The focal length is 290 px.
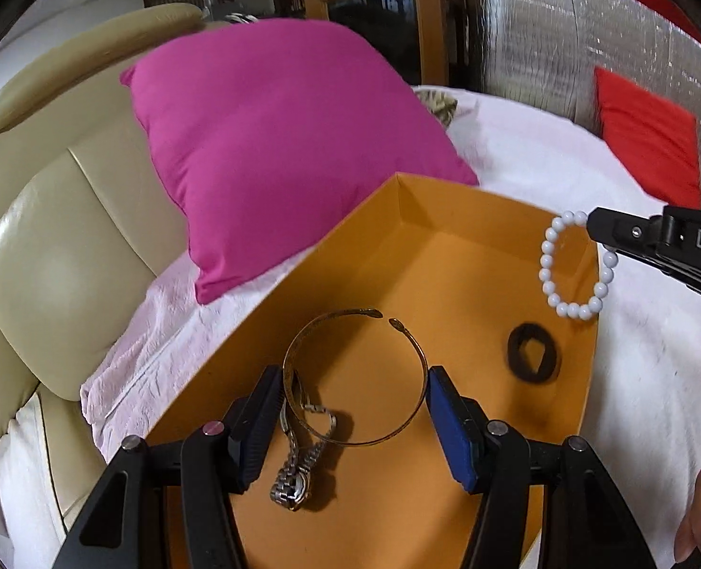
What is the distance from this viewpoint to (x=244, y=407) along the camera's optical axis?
3.20 inches

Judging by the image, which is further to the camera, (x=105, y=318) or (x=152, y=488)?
(x=105, y=318)

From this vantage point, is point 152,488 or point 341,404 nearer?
point 152,488

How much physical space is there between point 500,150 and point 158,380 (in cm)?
58.1

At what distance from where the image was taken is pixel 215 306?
27.1 cm

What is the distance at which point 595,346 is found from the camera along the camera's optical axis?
118mm

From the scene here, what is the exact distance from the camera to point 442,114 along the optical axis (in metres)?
0.41

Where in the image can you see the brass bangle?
(355, 380)

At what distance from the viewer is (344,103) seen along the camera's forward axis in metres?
0.27

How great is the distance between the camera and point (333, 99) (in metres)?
0.26

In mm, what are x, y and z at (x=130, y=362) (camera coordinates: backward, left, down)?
(-237, 233, 79)

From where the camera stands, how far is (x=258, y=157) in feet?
0.76

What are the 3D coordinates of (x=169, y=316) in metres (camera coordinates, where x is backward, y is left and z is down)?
(-0.260, 0.187, 0.031)

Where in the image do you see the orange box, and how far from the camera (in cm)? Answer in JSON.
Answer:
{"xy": [447, 266], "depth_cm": 25.7}

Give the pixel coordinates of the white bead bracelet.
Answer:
(573, 268)

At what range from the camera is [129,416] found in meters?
0.21

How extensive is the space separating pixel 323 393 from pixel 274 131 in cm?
22.5

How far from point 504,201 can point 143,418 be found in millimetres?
386

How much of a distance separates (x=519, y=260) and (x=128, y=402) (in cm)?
41.9

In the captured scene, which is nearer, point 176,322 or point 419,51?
point 176,322
